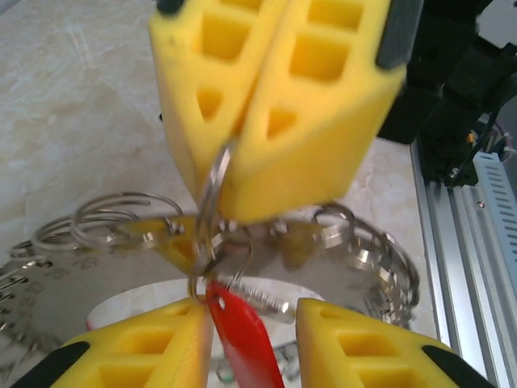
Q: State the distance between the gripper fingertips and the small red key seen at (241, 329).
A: 13 millimetres
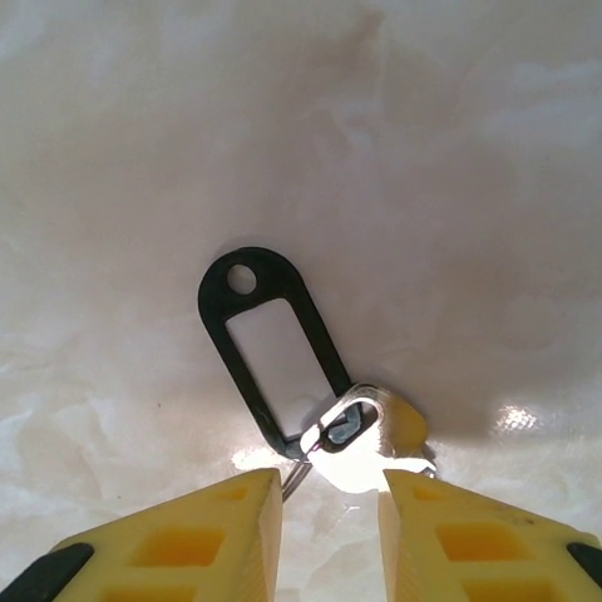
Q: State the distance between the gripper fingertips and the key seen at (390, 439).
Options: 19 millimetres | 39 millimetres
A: 19 millimetres
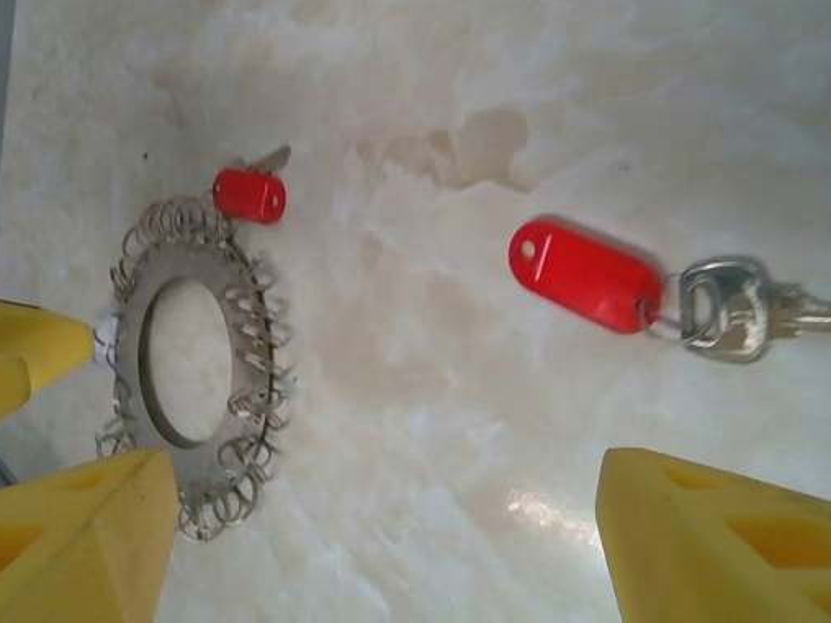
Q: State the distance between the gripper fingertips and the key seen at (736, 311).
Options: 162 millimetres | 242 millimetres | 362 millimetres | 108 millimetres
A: 108 millimetres
